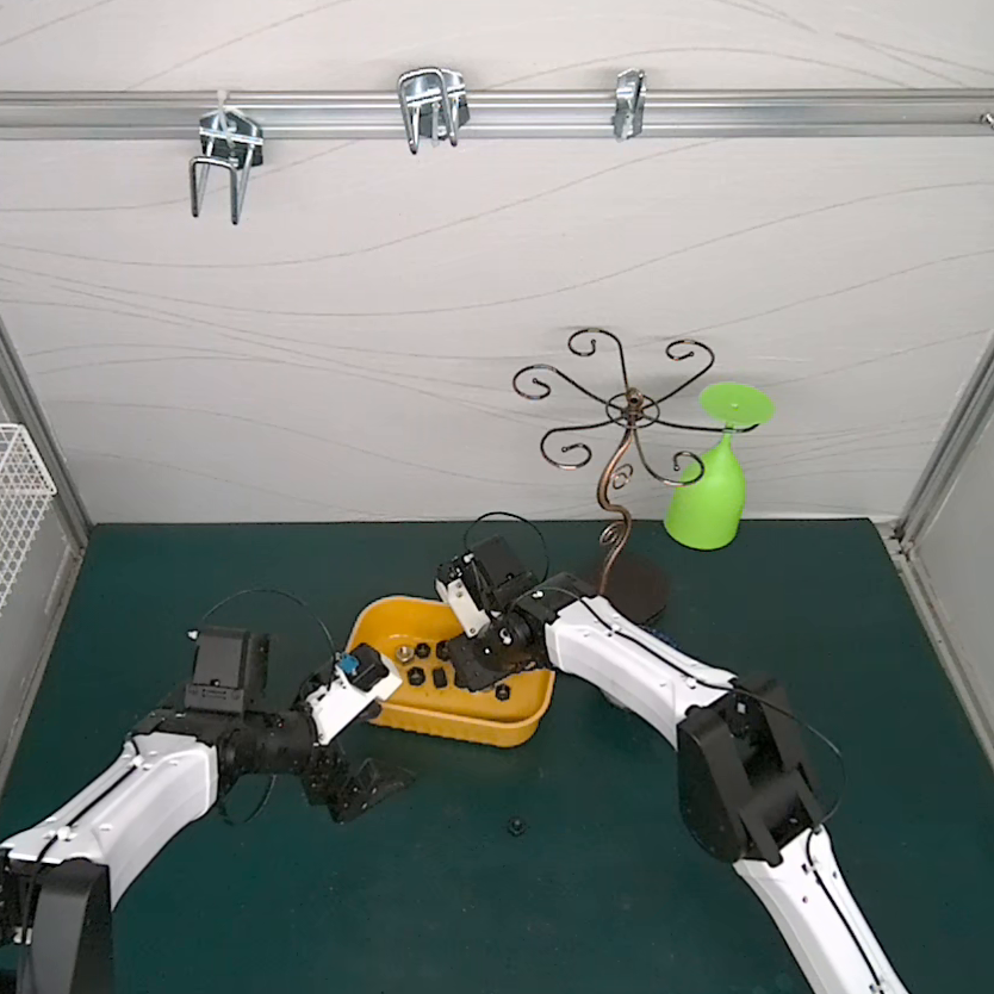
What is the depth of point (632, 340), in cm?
96.3
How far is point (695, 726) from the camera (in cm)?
64.2
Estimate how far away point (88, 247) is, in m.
0.937
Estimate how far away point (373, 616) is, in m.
1.059
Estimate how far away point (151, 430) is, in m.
1.123
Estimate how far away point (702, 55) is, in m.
0.802
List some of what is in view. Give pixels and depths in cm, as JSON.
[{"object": "green plastic goblet", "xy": [708, 513], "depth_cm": 95.6}, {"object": "brown metal cup stand", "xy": [634, 414], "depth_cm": 90.3}]
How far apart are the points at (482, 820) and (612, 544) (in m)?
0.359
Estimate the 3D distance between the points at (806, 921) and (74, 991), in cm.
50.7
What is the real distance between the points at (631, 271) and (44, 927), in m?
0.841
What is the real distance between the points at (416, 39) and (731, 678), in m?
0.629
